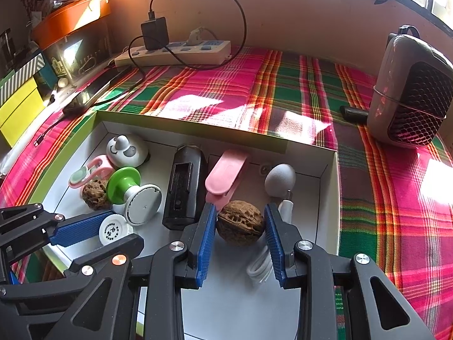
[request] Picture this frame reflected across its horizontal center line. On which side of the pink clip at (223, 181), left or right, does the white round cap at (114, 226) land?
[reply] left
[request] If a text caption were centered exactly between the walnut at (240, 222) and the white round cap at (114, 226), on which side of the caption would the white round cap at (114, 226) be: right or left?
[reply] left
